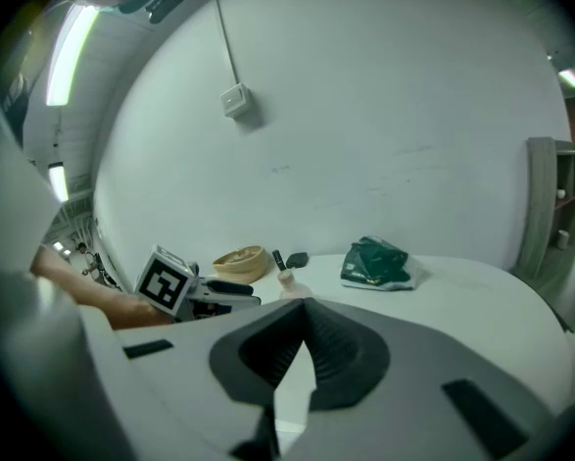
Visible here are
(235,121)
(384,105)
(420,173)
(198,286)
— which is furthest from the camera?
(235,121)

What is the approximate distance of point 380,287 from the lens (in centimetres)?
26.0

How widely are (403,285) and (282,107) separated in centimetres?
55.8

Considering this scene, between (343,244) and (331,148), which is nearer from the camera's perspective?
(331,148)

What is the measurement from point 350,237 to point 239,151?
0.47m

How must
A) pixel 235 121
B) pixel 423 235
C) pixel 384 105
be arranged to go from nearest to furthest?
pixel 384 105 → pixel 423 235 → pixel 235 121

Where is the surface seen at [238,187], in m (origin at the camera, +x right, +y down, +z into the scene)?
(-0.178, -0.152, 0.511)

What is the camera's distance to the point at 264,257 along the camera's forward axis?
51.2cm

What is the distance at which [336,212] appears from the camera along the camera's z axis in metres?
0.44

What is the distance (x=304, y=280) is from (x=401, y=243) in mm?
334

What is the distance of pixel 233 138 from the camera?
0.45m

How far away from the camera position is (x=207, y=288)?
215 mm

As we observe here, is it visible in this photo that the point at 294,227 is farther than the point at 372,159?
Yes

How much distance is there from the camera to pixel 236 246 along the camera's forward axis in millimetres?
616

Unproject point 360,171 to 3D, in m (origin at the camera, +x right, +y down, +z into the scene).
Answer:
(0.207, -0.169, 0.371)

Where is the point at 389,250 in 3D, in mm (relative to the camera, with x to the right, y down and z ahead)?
(203, 42, 256)

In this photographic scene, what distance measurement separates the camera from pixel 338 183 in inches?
15.95

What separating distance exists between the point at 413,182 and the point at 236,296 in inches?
20.34

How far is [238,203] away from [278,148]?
0.801ft

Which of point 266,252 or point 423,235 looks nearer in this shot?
point 423,235

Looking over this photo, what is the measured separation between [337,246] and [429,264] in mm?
275

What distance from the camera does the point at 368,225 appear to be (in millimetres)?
417

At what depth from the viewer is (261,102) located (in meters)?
0.38
